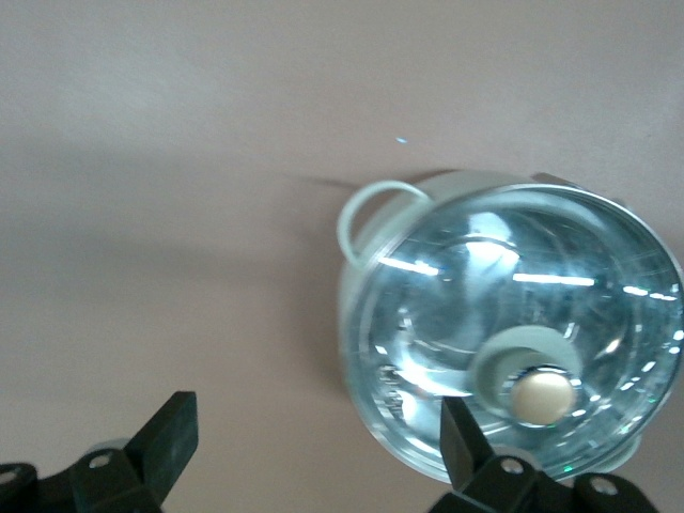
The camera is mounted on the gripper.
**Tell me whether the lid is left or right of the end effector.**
That's right.

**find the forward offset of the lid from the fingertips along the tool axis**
About 19.0 cm, forward only.

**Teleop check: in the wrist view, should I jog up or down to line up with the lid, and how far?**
Looks like 1.1 cm up.

